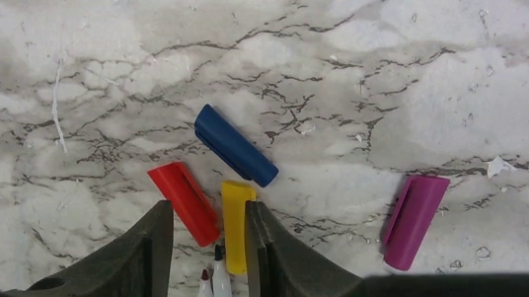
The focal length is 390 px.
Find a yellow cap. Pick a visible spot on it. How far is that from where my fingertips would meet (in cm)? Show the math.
Where the fingertips would meet: pixel (209, 208), depth ≈ 14.9 cm
Yellow cap: pixel (235, 192), depth ≈ 16.7 cm
Ahead = object depth − fingertip depth = 16.7 − 14.9 = 1.8 cm
Right of the fingertips ≈ 1.0 cm
Down from the fingertips ≈ -0.4 cm
Straight-line distance = √(ahead² + right² + down²) = √(1.8² + 1.0² + (-0.4)²) = 2.1 cm
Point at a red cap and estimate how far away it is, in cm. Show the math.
Position in the image: (173, 179)
Edges: (163, 165), (215, 239)
Span in the image = √((215 − 163)² + (239 − 165)²) = 90 px
Physical span ≈ 4.0 cm
Depth = focal length × physical span / span in the image = 390 × 4.0 / 90 = 17.3 cm
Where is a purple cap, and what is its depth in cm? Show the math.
Position in the image: (423, 192)
Edges: (390, 264), (430, 176)
Span in the image = √((430 − 390)² + (264 − 176)²) = 97 px
Physical span ≈ 4.0 cm
Depth = focal length × physical span / span in the image = 390 × 4.0 / 97 = 16.1 cm
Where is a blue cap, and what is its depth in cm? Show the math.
Position in the image: (212, 129)
Edges: (198, 116), (269, 182)
Span in the image = √((269 − 198)² + (182 − 116)²) = 97 px
Physical span ≈ 4.0 cm
Depth = focal length × physical span / span in the image = 390 × 4.0 / 97 = 16.1 cm
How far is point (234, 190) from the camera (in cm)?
16.7
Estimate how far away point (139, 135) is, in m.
0.18
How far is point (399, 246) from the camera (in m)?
0.16
